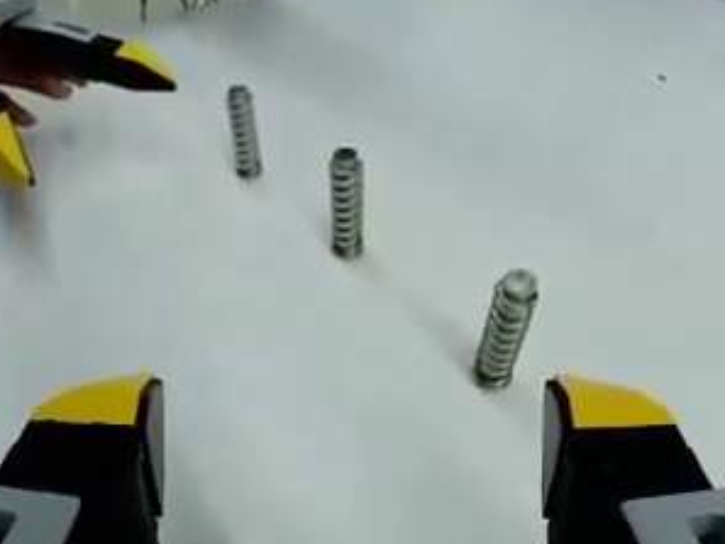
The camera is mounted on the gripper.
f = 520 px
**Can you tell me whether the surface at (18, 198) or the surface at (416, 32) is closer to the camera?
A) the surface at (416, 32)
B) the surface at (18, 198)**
B

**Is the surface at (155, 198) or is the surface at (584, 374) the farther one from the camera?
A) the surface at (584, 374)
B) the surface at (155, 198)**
B

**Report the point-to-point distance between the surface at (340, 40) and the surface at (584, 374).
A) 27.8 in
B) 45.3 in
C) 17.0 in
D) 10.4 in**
C

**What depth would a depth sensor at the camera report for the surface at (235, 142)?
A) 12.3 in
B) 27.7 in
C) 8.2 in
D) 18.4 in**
A

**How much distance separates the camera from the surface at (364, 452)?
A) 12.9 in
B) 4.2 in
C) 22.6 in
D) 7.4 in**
D

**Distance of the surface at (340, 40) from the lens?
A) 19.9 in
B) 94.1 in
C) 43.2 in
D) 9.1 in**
A

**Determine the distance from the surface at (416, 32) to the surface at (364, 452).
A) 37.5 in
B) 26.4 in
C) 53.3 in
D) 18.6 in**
D

